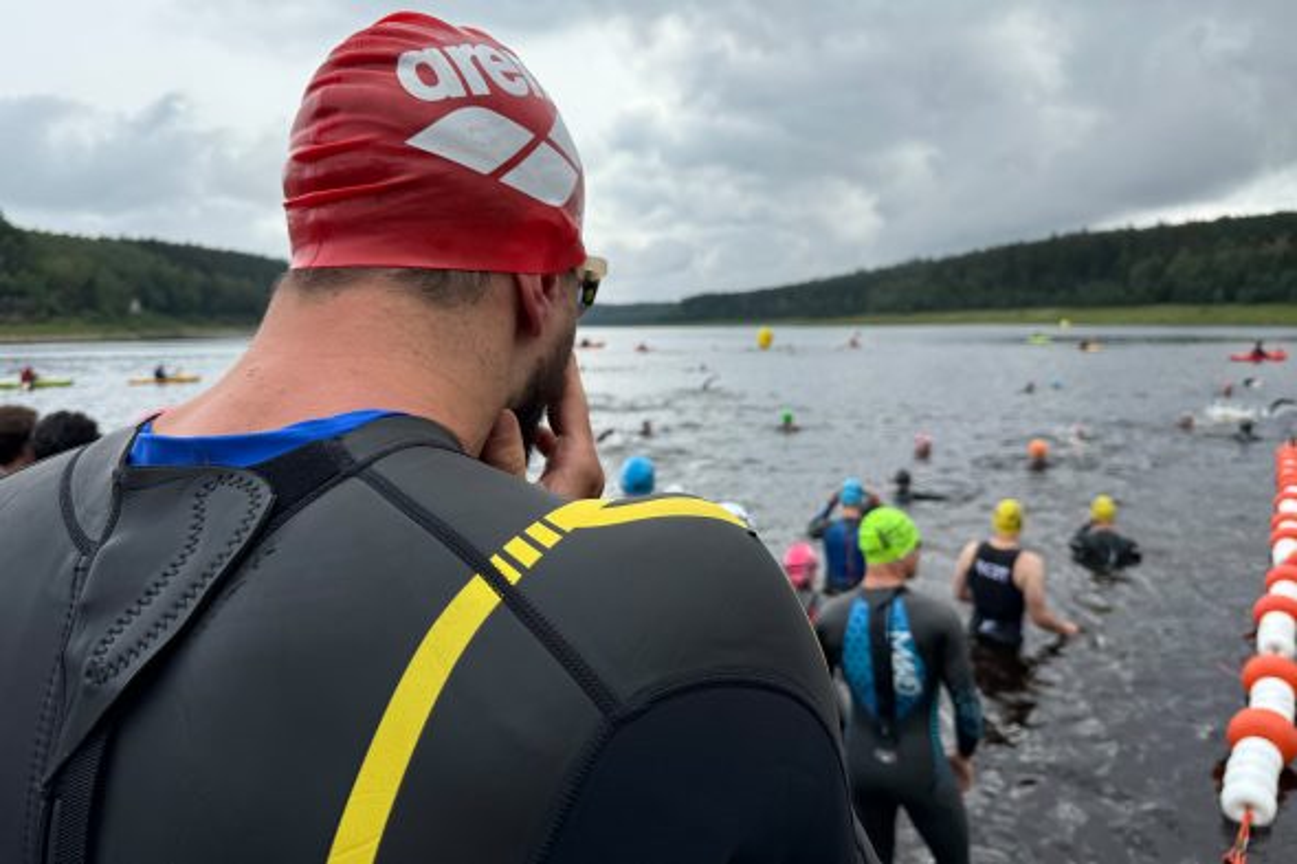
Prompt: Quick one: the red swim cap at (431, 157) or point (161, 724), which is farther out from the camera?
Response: red swim cap at (431, 157)

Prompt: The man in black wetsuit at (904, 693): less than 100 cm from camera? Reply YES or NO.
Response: NO.

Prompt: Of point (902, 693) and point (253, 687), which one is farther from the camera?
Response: point (902, 693)

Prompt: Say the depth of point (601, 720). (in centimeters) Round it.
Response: 57

